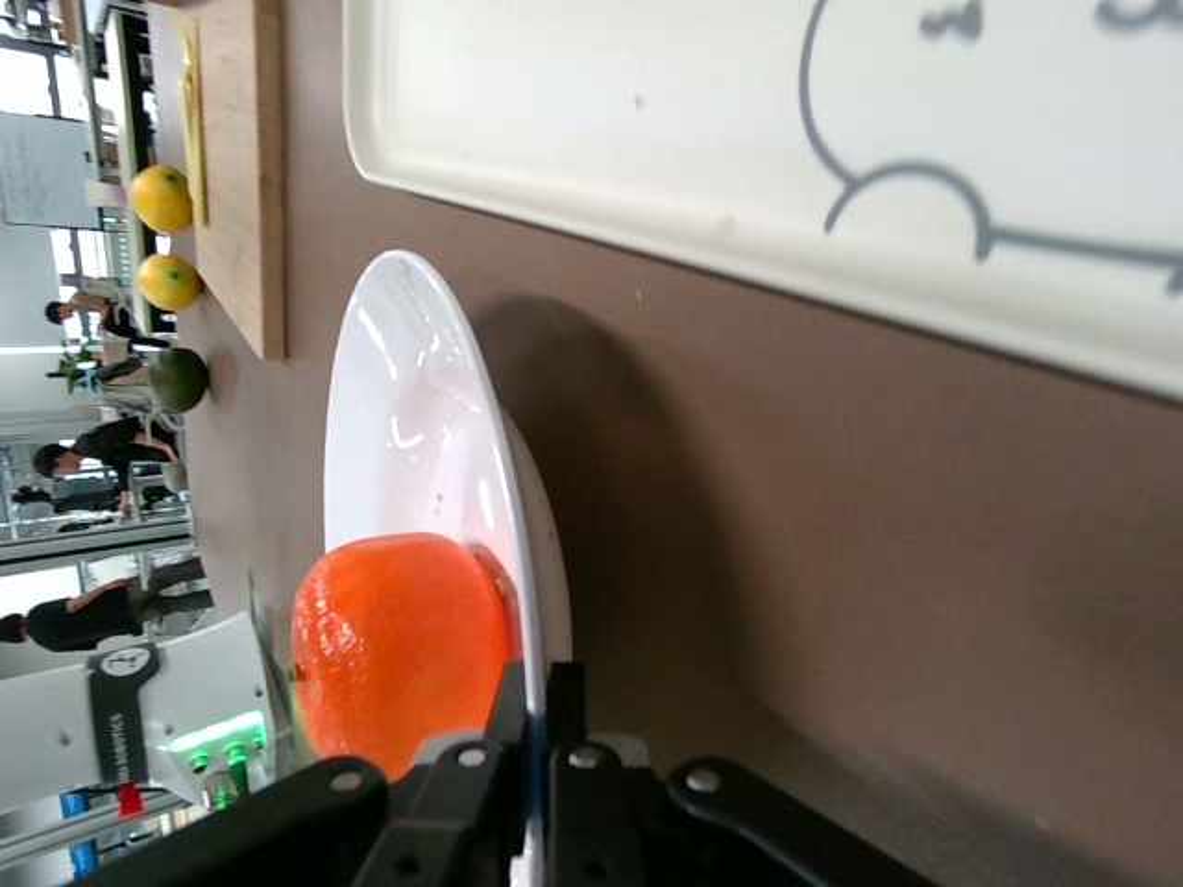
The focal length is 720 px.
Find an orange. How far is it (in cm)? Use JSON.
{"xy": [400, 632], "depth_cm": 18.8}
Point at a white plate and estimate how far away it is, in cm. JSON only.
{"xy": [426, 457], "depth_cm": 26.1}
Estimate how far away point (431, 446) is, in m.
0.257
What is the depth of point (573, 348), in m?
0.208
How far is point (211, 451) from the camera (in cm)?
92.8
